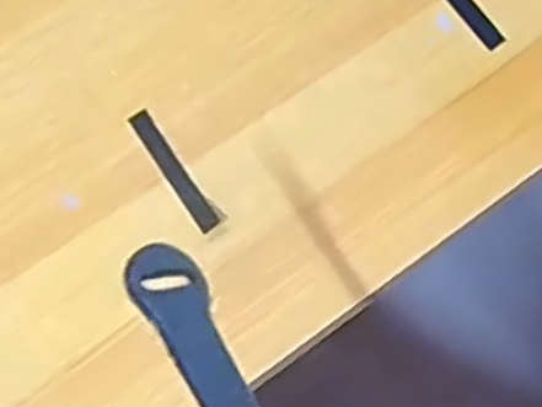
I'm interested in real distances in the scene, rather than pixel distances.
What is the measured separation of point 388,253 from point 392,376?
477mm

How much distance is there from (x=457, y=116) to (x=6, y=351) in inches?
8.48

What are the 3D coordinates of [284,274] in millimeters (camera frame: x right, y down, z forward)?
(7, 30, 407)

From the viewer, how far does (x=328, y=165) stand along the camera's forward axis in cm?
42.2

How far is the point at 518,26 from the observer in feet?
1.382

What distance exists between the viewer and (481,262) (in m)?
0.910

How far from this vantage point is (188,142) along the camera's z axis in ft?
1.433

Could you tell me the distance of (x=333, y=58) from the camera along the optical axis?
0.441 m

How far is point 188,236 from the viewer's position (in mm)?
420

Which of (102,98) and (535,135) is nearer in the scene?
(535,135)

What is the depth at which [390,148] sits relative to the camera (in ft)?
1.382

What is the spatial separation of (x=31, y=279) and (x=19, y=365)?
0.117 feet

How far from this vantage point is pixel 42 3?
0.472 m

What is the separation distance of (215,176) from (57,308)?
8.4 cm

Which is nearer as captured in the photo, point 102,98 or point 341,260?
point 341,260

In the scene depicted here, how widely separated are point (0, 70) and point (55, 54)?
0.086ft

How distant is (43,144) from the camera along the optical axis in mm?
448

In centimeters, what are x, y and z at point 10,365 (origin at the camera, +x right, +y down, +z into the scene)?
(-10.2, 6.5, 42.0)

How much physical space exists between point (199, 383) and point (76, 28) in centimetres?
23.7

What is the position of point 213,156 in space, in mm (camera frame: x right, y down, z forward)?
(-24, -22, 432)
